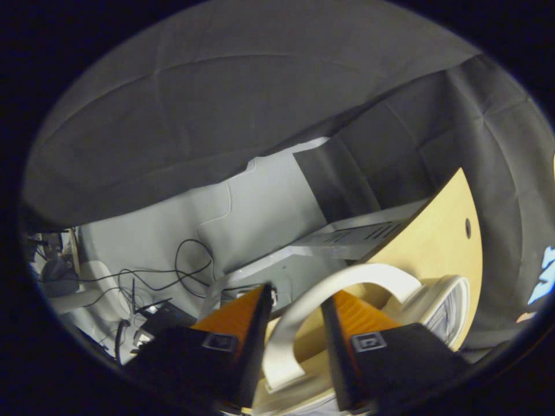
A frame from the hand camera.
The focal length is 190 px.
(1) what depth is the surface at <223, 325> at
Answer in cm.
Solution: 8.0 centimetres
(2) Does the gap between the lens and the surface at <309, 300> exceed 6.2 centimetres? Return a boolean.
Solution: True
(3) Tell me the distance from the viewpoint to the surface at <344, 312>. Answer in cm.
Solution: 9.2 centimetres
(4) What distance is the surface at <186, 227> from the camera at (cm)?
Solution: 109.3 centimetres
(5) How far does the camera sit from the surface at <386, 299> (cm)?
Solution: 15.7 centimetres
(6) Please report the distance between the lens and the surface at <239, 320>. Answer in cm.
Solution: 8.8 centimetres
